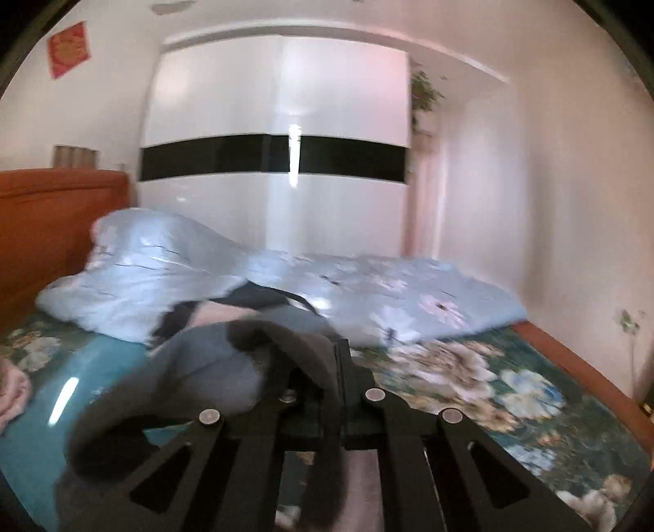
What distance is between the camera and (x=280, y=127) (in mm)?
1537

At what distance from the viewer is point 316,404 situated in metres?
0.08

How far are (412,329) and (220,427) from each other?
2.190 ft

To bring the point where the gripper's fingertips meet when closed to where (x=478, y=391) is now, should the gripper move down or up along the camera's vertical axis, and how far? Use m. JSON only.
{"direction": "down", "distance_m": 0.213}

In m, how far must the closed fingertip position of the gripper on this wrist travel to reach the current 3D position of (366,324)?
0.55

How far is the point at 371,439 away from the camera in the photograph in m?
0.07

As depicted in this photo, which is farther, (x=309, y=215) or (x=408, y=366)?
(x=309, y=215)

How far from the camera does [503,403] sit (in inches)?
15.57

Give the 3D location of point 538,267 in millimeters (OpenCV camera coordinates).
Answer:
(1846, -122, 1587)

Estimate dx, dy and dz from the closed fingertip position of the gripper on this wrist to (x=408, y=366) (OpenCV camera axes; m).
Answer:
(0.198, 0.169, 0.426)

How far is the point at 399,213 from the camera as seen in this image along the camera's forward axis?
1823 mm

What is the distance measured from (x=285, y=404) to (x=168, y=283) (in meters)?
0.90

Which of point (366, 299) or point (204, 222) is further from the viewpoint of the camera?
point (204, 222)

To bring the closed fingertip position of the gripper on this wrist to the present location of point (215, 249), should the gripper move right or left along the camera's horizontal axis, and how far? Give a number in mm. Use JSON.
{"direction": "left", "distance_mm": 534}

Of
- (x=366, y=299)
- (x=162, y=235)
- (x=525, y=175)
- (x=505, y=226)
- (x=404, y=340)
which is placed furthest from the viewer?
(x=505, y=226)

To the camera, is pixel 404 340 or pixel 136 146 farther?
pixel 136 146

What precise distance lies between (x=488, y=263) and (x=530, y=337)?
1984 mm

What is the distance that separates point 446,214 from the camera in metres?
3.06

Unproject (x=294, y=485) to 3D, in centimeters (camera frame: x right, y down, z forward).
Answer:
(-4.4, 28.8, 26.5)

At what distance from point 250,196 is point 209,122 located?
700mm

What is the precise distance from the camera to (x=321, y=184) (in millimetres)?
1701

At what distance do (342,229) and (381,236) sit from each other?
0.31 metres

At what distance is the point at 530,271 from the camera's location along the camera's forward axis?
1691 millimetres

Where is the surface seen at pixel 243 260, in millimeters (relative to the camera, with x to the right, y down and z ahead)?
(-401, -98, 1174)

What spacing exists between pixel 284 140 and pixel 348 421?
1853mm

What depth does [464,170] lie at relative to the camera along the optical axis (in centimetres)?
253.3

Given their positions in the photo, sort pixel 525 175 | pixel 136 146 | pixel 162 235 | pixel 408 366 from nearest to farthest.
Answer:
pixel 408 366, pixel 162 235, pixel 136 146, pixel 525 175
